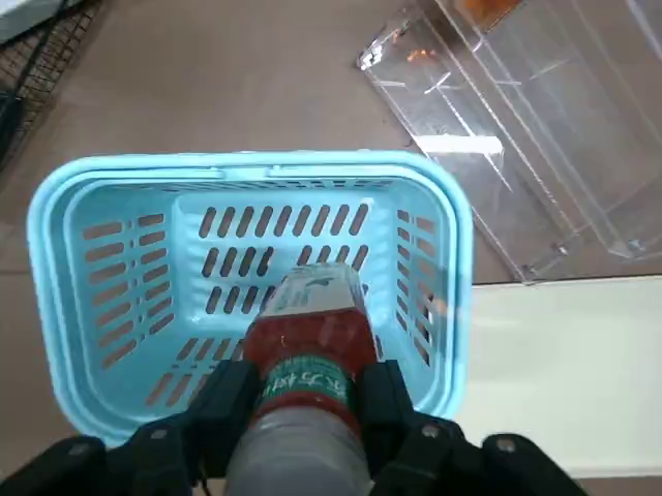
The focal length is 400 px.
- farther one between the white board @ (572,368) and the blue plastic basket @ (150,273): the white board
